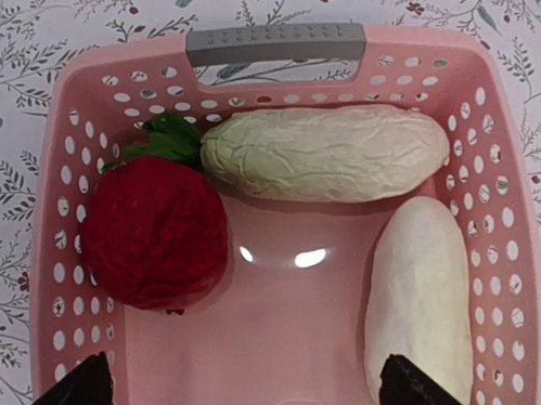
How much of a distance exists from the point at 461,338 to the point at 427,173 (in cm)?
8.1

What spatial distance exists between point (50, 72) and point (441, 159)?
0.931ft

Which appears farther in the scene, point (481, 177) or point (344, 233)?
point (344, 233)

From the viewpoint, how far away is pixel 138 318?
0.198 m

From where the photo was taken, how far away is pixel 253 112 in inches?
7.29

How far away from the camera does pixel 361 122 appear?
0.572 feet

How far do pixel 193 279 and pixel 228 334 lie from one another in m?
0.060

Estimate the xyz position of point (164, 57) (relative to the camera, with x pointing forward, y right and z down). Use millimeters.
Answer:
(150, -46, -64)

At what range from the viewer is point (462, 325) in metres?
0.152

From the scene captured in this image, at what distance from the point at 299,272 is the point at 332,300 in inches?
0.96

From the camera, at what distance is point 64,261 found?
5.66 inches

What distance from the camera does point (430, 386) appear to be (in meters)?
0.076

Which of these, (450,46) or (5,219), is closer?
(450,46)

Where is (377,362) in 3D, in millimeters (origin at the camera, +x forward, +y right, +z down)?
(158, 51, 75)

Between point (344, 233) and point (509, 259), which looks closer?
point (509, 259)

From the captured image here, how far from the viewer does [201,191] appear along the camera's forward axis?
157 millimetres

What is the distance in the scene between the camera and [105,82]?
0.159 metres

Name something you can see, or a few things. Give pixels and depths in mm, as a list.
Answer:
- red fruit (153, 234): 140 mm
- basket (509, 207): 141 mm
- grey handle (275, 44): 149 mm
